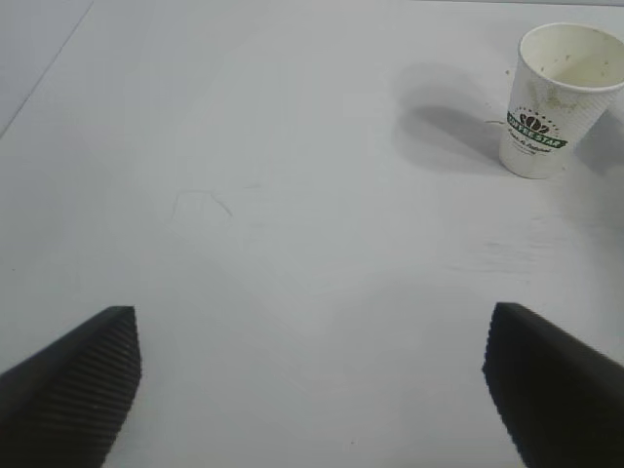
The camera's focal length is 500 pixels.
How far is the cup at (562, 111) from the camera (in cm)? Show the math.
True size ~ 13.0 cm
Edges: (550, 175), (579, 24)
Apparent size = sqrt((579 - 550)**2 + (175 - 24)**2) = 154 px
Depth = focal length * true size / apparent size = 500 * 13.0 / 154 = 42.2 cm
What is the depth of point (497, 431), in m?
0.343
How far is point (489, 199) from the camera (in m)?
0.463
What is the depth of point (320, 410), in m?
0.354
